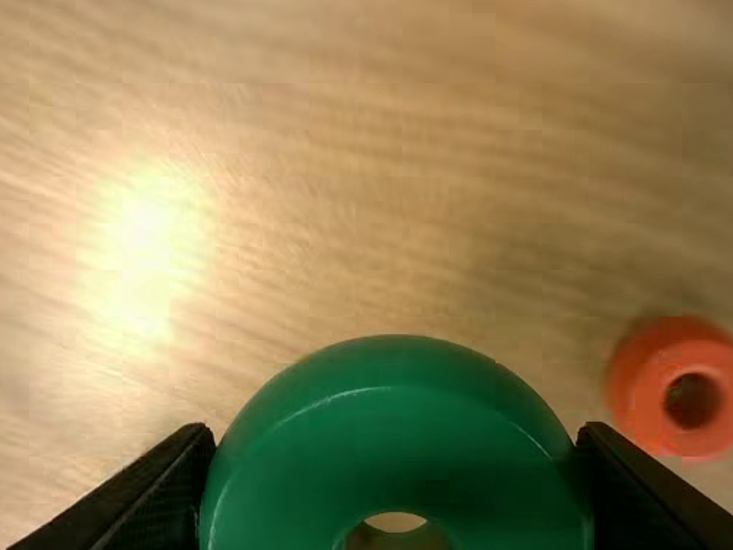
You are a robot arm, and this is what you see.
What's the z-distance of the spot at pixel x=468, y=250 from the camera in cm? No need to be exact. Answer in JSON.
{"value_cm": 17}
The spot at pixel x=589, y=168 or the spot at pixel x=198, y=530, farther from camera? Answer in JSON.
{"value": "spot at pixel x=589, y=168"}
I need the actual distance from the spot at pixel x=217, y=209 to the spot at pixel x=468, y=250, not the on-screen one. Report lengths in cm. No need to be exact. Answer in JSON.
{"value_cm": 8}
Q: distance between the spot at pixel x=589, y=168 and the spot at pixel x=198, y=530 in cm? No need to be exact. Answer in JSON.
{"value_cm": 14}
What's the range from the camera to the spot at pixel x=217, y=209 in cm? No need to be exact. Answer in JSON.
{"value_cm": 18}
